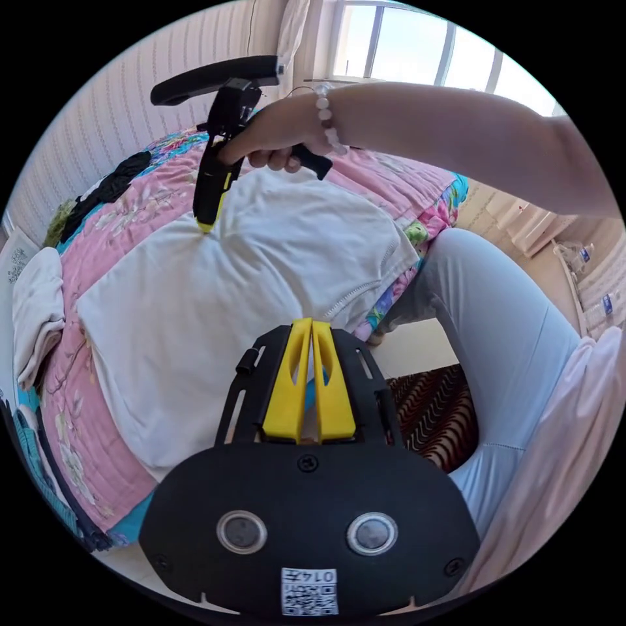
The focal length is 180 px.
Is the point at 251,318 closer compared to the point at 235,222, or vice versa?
the point at 251,318

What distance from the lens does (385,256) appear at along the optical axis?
0.27 m

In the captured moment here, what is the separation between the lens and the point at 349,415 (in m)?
0.07

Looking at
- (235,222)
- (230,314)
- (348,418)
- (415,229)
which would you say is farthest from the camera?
(415,229)

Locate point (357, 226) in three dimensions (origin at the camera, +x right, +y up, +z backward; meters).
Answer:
(0.066, 0.149, -0.266)

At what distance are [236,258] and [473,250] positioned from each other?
41.7 centimetres

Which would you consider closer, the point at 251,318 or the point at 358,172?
the point at 251,318

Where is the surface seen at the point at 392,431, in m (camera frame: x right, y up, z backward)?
(0.030, -0.043, -0.060)

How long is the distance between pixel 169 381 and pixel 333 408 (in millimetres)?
194

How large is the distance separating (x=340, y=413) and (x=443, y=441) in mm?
303

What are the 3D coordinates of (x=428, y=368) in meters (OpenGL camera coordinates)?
(0.579, -0.245, -0.824)

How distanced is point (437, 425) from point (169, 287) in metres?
0.48

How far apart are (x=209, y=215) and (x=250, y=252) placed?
7.4 centimetres

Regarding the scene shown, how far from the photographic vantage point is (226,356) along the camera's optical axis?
0.17 m

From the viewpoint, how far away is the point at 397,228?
0.946 ft

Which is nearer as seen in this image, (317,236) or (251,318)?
(251,318)

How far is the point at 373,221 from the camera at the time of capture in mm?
276

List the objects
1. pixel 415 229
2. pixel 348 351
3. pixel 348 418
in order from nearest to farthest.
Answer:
pixel 348 418, pixel 348 351, pixel 415 229

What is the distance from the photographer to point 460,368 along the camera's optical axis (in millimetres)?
309

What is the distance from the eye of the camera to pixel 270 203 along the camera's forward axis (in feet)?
0.88

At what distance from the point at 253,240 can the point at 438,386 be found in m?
0.46

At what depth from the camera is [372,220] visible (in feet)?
0.91

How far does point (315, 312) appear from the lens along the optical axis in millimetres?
216
